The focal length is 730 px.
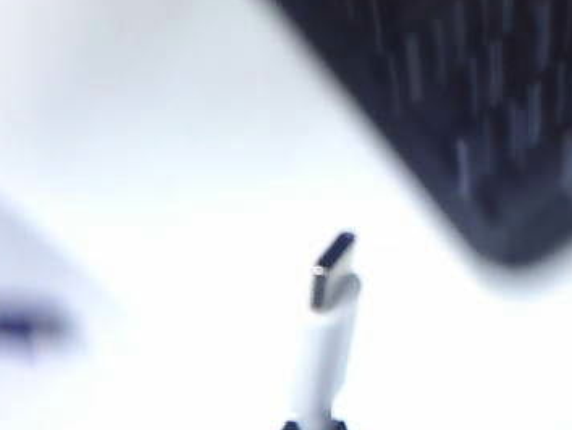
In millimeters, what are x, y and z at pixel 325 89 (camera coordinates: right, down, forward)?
(14, -45, 261)

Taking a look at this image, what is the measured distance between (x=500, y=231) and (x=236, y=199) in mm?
96

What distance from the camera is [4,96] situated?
30.8cm

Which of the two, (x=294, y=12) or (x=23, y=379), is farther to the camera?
(x=23, y=379)

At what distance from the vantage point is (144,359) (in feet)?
0.916

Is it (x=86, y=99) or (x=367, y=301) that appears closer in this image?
(x=367, y=301)

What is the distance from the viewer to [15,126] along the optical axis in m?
0.303

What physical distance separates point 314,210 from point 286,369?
5.2 cm

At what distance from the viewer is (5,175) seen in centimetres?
30.0

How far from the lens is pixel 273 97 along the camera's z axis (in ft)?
0.875

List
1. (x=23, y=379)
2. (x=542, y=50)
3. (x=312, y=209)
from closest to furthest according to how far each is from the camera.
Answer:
(x=542, y=50), (x=312, y=209), (x=23, y=379)

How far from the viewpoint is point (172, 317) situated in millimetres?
264

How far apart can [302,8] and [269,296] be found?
0.326 ft

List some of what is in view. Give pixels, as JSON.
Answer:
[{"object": "Type-C charging cable", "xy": [322, 351]}]

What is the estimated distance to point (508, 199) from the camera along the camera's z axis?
0.697ft

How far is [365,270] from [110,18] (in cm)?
14.7

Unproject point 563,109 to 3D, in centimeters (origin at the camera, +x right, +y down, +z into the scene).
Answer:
(8.2, -3.1, 20.9)

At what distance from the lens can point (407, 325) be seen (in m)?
0.235
